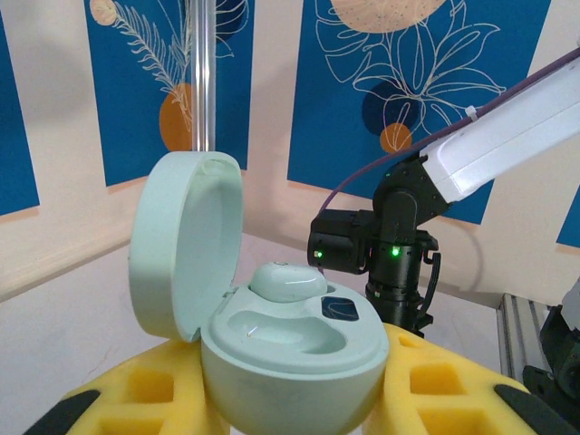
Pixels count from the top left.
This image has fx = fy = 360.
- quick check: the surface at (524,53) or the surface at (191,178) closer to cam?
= surface at (191,178)
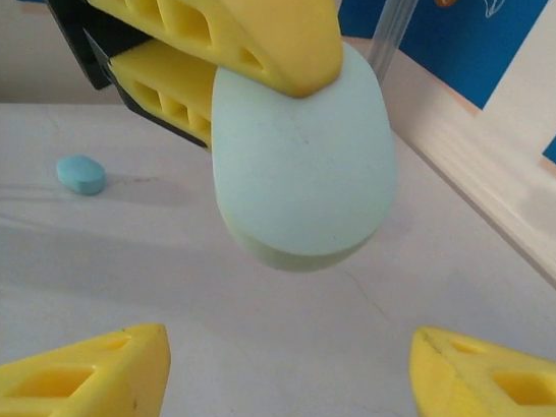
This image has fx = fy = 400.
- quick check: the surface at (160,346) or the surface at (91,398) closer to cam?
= surface at (91,398)
